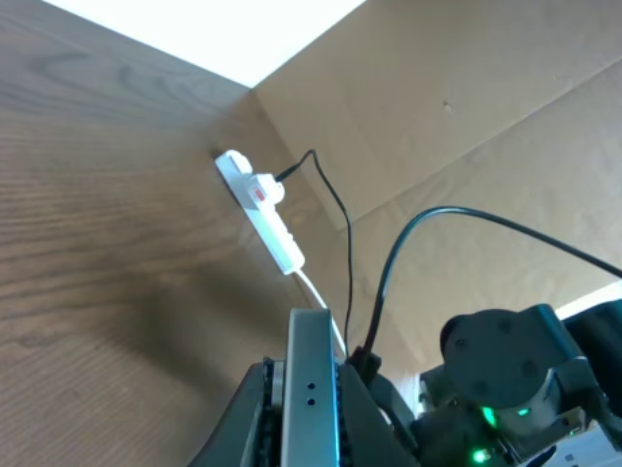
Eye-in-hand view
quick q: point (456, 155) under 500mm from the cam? No
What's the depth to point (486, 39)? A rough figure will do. Approximately 930mm
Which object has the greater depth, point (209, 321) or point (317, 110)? Point (317, 110)
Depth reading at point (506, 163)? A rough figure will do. Approximately 949mm
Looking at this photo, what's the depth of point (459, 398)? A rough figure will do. Approximately 235mm
